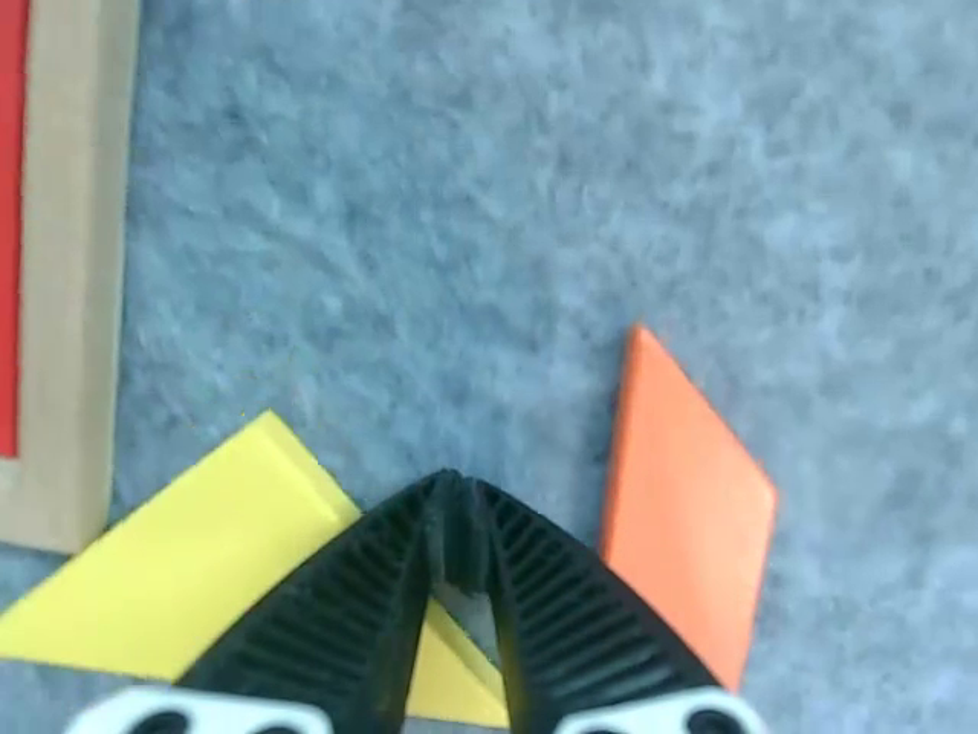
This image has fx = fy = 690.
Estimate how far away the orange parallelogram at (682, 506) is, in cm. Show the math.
Actual size ≈ 2.5 cm
Opposite edges: (607, 496), (772, 520)
Size in pixels = √((772 − 607)² + (520 − 496)²) = 167 px
Depth = focal length × actual size ÷ size in pixels = 690 × 2.5 ÷ 167 = 10.3 cm
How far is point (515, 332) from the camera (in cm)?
10.7
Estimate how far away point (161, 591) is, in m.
0.11
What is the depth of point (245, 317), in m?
0.11
